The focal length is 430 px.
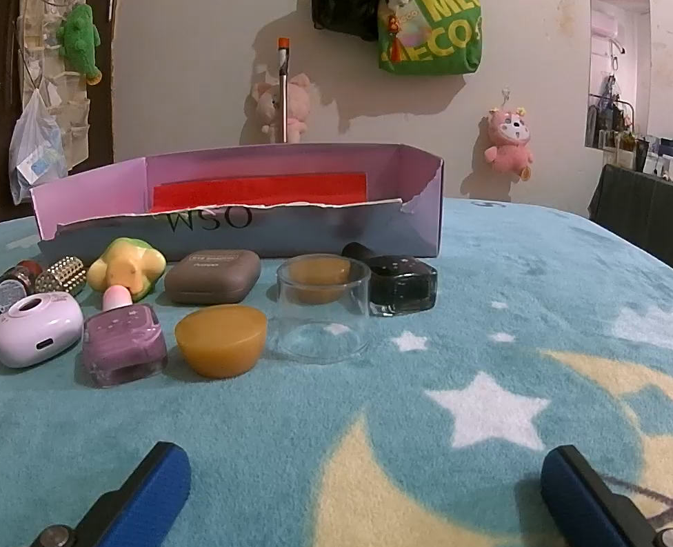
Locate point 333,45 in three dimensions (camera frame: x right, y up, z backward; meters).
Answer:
(-0.022, 0.767, -1.274)

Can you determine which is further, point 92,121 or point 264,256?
point 92,121

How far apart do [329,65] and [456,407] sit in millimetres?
1387

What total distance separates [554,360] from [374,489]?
0.102 m

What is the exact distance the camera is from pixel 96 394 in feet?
0.466

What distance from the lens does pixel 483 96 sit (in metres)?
1.303

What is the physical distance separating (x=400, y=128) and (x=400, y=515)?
1.398 m

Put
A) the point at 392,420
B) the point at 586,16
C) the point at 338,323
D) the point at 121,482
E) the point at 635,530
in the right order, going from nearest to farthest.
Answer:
the point at 635,530 → the point at 121,482 → the point at 392,420 → the point at 338,323 → the point at 586,16

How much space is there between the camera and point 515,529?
0.084 metres

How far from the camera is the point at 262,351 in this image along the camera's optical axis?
0.567 feet

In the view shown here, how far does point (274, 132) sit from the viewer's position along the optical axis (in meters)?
1.287

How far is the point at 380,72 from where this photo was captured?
1.301 metres

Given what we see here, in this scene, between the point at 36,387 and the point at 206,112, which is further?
the point at 206,112

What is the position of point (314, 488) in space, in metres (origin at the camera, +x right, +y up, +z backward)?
(-0.007, -0.057, -0.102)

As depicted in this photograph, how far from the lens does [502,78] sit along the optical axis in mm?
1275

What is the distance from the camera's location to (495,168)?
4.281 ft

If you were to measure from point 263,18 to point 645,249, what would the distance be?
1.450 metres

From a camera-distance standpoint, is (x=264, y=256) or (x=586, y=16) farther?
(x=586, y=16)

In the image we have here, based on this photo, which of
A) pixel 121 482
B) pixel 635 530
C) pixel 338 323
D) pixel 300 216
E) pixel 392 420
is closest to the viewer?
pixel 635 530

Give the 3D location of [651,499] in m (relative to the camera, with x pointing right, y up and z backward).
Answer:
(0.090, -0.062, -0.083)

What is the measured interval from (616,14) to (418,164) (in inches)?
61.58

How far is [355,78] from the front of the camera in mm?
1311

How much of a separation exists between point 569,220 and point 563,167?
1123 millimetres
